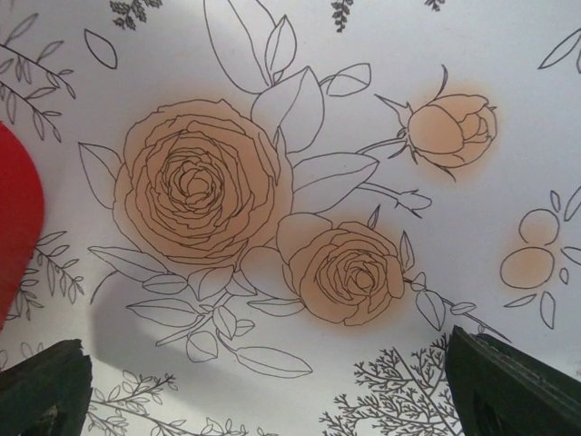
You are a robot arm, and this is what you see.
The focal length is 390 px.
- Estimate the true distance between the surface at (277, 194) and the surface at (192, 220). In centimetres, please. Digits only.
= 2.1
- Is the surface at (277, 194) at less than 6.8 cm from the camera? (Y/N)
= N
- Work out how far the surface at (101, 357) is from the camera's viewpoint. In centimetres, please. Digits only.
= 10.0
- How far is the surface at (94, 192) from me, looking through this camera (centimetres)? Digits only.
= 8.8
